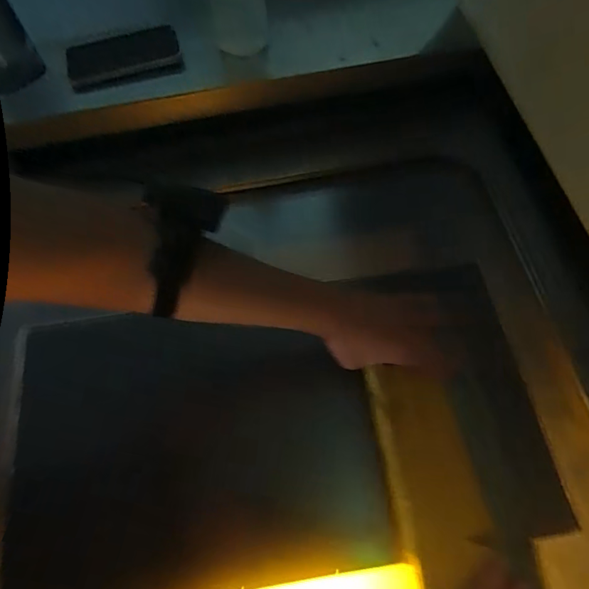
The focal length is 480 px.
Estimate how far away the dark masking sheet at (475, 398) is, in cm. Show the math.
Edges: (409, 269), (568, 532)
Physical span across the line of sight ≈ 33.5 cm
Apparent span = √((568 − 409)² + (532 − 269)²) = 307 px
Depth = focal length × physical span ÷ apparent span = 480 × 33.5 ÷ 307 = 52.4 cm
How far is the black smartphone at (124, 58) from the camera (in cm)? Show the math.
Edges: (67, 71), (179, 44)
Physical span across the line of sight ≈ 15.3 cm
Apparent span = √((179 − 67)² + (71 − 44)²) = 115 px
Depth = focal length × physical span ÷ apparent span = 480 × 15.3 ÷ 115 = 63.9 cm
